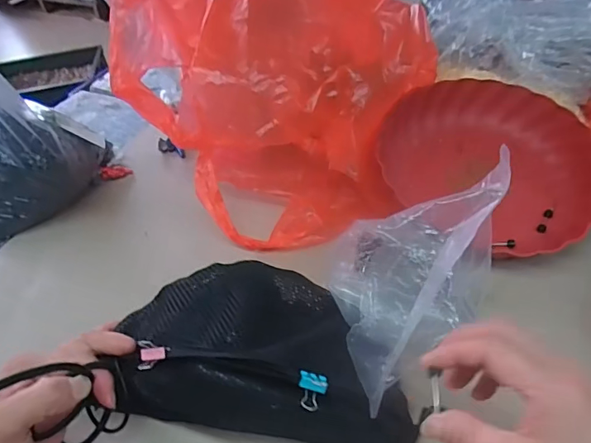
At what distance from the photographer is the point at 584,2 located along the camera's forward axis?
604mm

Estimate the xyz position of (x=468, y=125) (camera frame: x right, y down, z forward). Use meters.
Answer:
(0.218, -0.119, 0.606)

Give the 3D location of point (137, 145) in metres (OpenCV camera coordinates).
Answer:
(-0.237, -0.111, 0.748)

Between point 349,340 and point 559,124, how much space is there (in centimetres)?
39.6

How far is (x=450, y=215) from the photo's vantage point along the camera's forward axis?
33.2cm

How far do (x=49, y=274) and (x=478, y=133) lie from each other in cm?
54.3

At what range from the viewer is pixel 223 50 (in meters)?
0.489

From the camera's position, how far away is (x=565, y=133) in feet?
1.826

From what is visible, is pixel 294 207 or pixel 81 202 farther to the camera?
pixel 81 202

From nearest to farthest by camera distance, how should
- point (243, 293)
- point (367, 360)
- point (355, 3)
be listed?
point (367, 360) → point (243, 293) → point (355, 3)

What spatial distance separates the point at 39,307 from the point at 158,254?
134 millimetres

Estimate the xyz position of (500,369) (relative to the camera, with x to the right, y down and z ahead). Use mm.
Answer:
(114, 82, 252)

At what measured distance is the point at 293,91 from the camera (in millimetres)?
494

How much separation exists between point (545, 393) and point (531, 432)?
22mm

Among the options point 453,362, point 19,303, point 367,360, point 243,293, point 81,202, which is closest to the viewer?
point 453,362

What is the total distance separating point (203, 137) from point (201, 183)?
5.9 centimetres

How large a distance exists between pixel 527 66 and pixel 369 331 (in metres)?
0.443

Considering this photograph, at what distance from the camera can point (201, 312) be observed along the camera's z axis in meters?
0.389

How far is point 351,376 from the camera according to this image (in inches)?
13.68

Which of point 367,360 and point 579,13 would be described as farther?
point 579,13

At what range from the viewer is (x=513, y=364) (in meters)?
0.249

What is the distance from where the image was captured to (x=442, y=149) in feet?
1.996

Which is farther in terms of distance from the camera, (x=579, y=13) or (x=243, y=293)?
(x=579, y=13)
